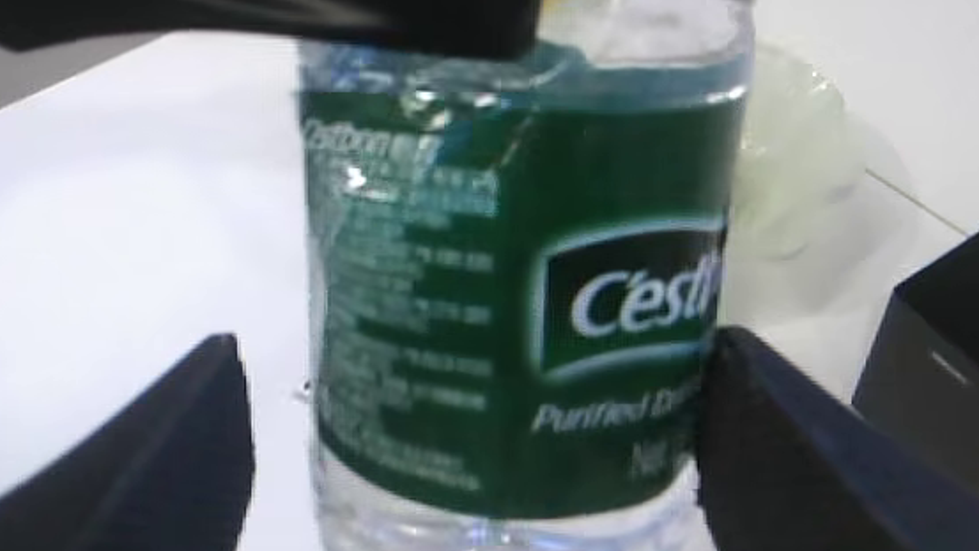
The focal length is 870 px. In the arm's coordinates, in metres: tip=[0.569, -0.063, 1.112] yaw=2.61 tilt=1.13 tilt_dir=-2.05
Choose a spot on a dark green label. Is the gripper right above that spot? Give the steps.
Dark green label: pixel (517, 280)
Spot straight below the gripper: (467, 354)
Error right in the image ≈ 0.008 m
Error up in the image ≈ -0.004 m
Image right, in the arm's axes = (cos(yaw), sin(yaw)) = (cos(2.61), sin(2.61)) = (-0.862, 0.507)
Image up, in the arm's axes = (-sin(yaw), cos(yaw)) = (-0.507, -0.862)
Move = error right × image right + error up × image up = 0.008 × (-0.862, 0.507) + (-0.004) × (-0.507, -0.862) = (-0.005, 0.008) m
Target = tip + move = (0.569, -0.063) + (-0.005, 0.008) = (0.564, -0.055) m
Distance to move = √((-0.005)² + 0.008²) = 0.009 m
Lined up (within 0.02 m)? 0.009 < 0.02, so yes
